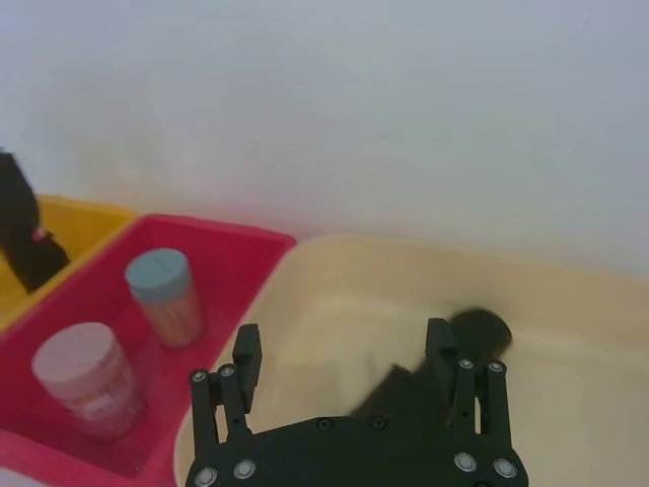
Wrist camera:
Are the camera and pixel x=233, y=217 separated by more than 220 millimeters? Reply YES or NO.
YES
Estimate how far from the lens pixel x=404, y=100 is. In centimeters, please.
31.9
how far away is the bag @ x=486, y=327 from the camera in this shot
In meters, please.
0.310
